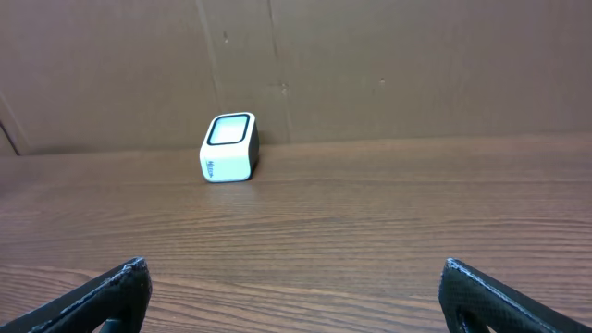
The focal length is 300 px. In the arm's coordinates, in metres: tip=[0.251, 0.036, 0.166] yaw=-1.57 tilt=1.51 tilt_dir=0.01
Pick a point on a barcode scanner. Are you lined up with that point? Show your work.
Barcode scanner: pixel (228, 147)
Going straight down, the gripper lands: below the image
Offset right in the image ≈ -0.135 m
Offset up in the image ≈ 0.408 m
Image right, in the arm's axes = (cos(yaw), sin(yaw)) = (cos(-1.57), sin(-1.57)) = (0.001, -1.000)
Image up, in the arm's axes = (-sin(yaw), cos(yaw)) = (1.000, 0.001)
Move = offset right · image right + offset up · image up = -0.135 · (0.001, -1.000) + 0.408 · (1.000, 0.001) = (0.408, 0.135) m
Goal = tip + move = (0.251, 0.036) + (0.408, 0.135) = (0.659, 0.171) m
Distance to move = √(0.408² + 0.135²) = 0.430 m
Lined up (within 0.02 m)? 0.430 ≥ 0.02, so no
